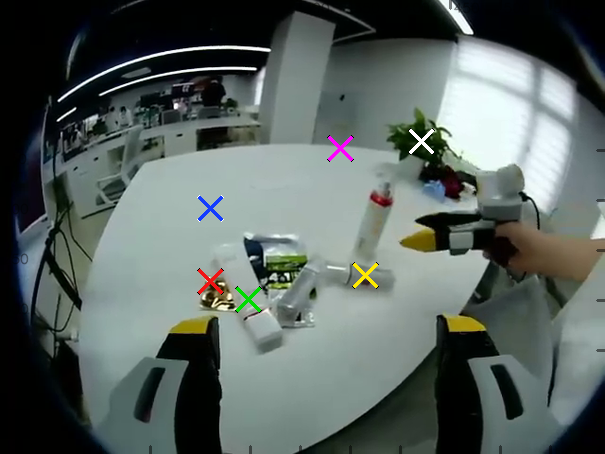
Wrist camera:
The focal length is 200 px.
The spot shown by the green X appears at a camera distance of 0.242 meters.
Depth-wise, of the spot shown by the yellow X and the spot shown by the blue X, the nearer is the spot shown by the yellow X.
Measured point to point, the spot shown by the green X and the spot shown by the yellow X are 0.185 meters apart.
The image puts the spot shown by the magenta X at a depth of 1.250 meters.
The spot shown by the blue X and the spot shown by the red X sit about 0.242 meters from each other.
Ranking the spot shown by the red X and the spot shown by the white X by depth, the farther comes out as the spot shown by the white X.
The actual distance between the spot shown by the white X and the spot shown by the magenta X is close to 0.558 meters.
